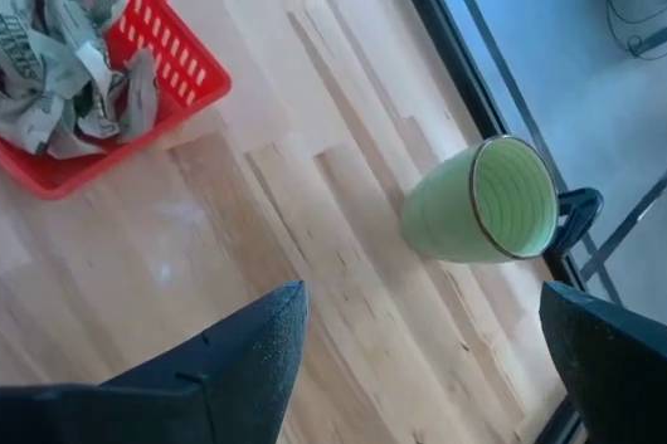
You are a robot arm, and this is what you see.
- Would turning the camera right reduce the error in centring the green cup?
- yes
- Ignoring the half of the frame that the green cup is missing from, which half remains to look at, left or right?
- right
